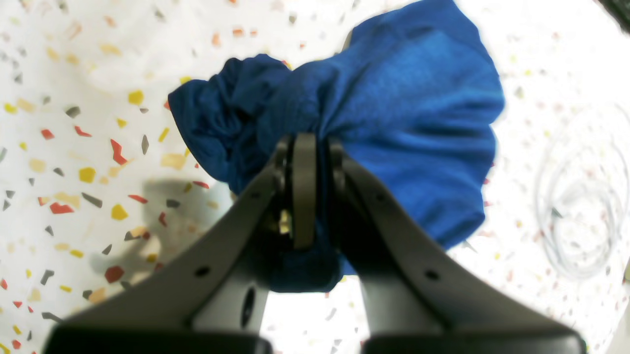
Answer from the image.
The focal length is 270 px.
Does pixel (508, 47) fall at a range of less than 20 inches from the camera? yes
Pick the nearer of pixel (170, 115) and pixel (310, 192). Pixel (310, 192).
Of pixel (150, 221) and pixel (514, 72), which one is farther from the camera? Pixel (514, 72) lies farther out.
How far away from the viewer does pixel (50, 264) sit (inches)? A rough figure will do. Maybe 8 inches.
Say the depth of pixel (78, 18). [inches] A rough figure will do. 8 inches, roughly.
